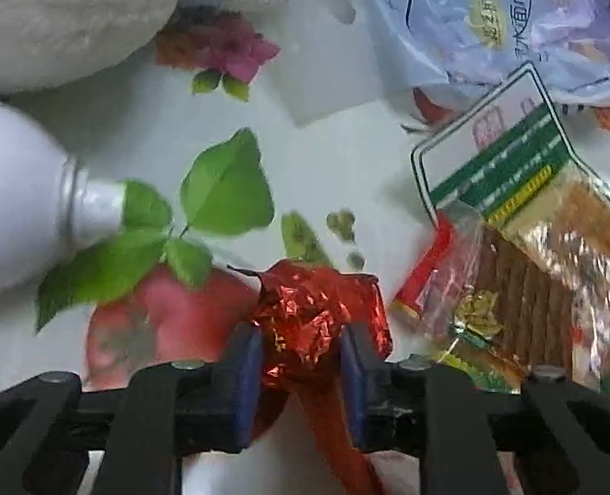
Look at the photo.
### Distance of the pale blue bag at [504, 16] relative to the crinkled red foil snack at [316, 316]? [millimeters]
244mm or so.

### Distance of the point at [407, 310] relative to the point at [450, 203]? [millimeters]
54mm or so.

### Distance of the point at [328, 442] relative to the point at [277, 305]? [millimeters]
39mm or so.

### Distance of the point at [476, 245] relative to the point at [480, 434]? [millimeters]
152mm or so.

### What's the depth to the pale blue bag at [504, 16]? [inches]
About 12.4in from the camera.

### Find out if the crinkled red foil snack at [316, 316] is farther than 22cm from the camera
no

